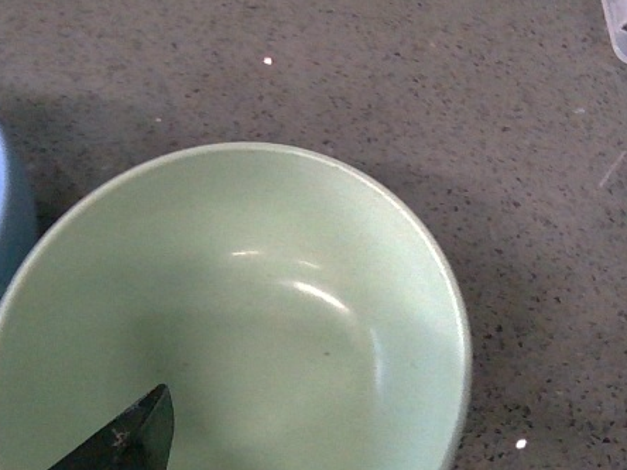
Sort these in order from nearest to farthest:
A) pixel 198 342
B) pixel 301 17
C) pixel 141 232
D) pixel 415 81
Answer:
1. pixel 141 232
2. pixel 198 342
3. pixel 415 81
4. pixel 301 17

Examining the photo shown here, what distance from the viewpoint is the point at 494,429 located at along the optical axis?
0.620ft

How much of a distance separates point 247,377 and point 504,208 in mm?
123

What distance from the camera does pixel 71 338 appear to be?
0.578ft

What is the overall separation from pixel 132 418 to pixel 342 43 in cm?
22.7

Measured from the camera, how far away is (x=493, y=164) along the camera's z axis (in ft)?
0.782

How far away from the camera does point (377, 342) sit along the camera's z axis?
197 millimetres

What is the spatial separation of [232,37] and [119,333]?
16.0cm

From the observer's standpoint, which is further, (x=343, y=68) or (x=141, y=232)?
(x=343, y=68)

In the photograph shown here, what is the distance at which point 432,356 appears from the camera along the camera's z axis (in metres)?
0.160

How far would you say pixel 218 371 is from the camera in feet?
0.678

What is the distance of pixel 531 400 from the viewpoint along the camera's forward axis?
7.57 inches

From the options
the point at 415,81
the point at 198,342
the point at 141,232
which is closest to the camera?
the point at 141,232

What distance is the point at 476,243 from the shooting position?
0.222m

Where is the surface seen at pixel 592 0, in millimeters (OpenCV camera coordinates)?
(137, -115, 276)

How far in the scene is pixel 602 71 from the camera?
25.6cm

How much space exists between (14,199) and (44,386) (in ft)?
0.201

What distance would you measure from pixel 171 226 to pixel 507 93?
16.1 centimetres

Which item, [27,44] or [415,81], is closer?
[415,81]

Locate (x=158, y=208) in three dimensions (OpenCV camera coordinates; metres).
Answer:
(-0.050, -0.008, 0.187)

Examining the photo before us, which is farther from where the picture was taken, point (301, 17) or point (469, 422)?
point (301, 17)

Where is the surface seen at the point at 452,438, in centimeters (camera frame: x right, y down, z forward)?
(3.5, 5.1, 13.6)

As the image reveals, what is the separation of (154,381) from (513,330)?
133mm
